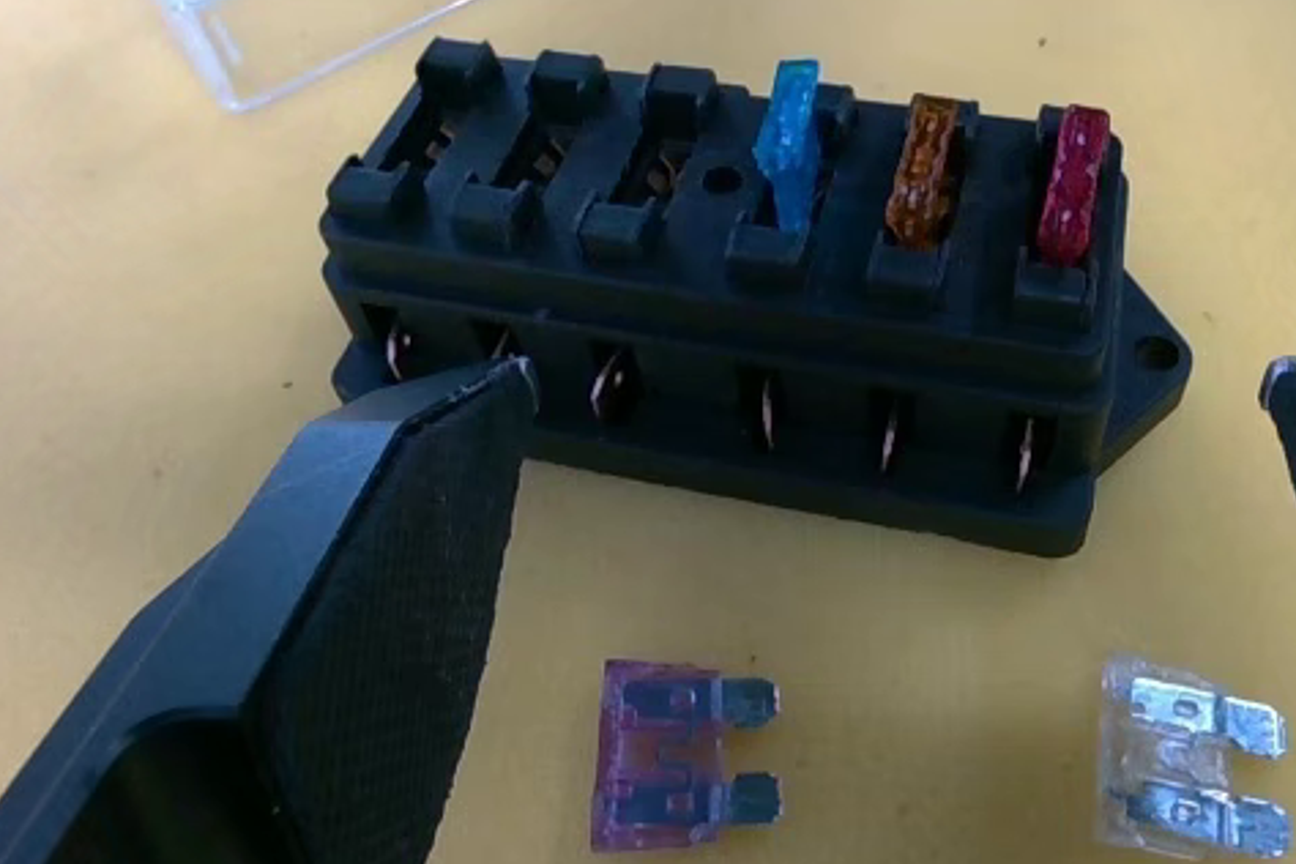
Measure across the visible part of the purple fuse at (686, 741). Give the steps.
Real size ≈ 1.8 cm
Opposite edges: (686, 668), (686, 846)
Size in the image = 846 − 668 = 178 px
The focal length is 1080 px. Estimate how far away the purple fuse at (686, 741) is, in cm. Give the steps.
Depth = focal length × real size / size in the image = 1080 × 1.8 / 178 = 10.9 cm
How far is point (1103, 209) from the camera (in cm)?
13.0
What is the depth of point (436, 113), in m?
0.15
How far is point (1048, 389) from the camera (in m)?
0.12
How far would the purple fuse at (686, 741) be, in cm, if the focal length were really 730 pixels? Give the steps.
Depth = focal length × real size / size in the image = 730 × 1.8 / 178 = 7.4 cm
